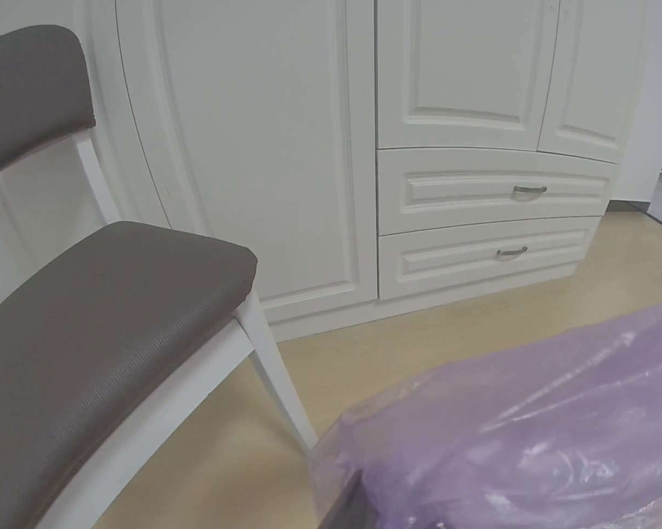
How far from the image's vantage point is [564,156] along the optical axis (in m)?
0.56

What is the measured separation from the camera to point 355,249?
62.4 cm

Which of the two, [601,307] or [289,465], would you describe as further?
[601,307]

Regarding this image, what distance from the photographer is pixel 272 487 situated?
1.381 ft

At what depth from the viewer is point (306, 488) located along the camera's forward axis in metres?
0.41

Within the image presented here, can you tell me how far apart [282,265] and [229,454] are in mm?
413

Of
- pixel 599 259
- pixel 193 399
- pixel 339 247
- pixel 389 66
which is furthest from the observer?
pixel 599 259

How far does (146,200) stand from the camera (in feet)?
1.60

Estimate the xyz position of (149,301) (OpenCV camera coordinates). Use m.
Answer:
(-0.126, 0.020, 0.181)

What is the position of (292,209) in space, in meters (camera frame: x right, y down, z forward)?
(-0.075, -0.107, 0.555)

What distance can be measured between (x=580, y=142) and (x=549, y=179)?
0.14m

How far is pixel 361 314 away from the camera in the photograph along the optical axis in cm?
74.0

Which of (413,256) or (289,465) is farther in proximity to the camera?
(413,256)

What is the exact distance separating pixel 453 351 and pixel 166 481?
2.393 feet

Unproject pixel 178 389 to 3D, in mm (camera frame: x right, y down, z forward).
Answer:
(-125, 92, 199)

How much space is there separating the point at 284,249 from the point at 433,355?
429 mm

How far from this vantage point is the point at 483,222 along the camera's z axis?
2.098ft

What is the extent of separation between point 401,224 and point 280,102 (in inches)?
13.25

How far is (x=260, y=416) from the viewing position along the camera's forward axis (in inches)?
22.00

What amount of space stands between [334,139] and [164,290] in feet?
1.33

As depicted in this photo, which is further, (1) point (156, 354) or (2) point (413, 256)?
(2) point (413, 256)

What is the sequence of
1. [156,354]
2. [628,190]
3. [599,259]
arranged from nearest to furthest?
1. [156,354]
2. [599,259]
3. [628,190]

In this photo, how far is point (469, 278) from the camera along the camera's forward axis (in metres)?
0.73
